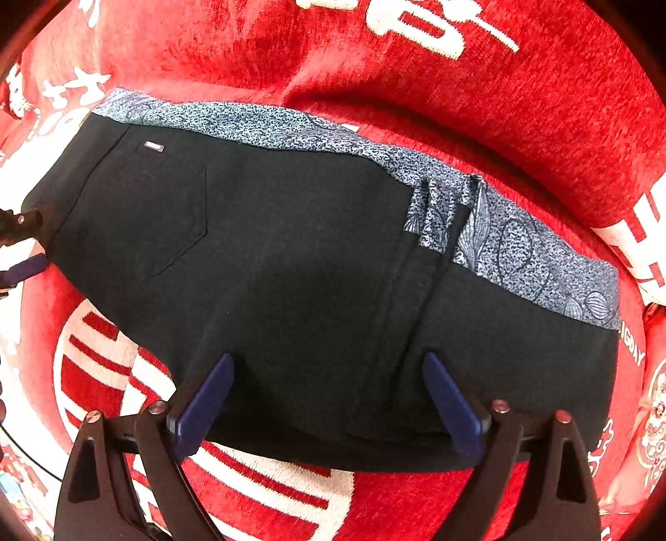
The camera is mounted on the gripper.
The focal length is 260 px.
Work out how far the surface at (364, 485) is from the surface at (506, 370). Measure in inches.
4.1

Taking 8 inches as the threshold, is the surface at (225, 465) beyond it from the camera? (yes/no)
No

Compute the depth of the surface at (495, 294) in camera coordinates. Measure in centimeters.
11.7

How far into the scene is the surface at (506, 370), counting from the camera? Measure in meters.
0.106

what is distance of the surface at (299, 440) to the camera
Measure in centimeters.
11.1

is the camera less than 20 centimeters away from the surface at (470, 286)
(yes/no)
Yes

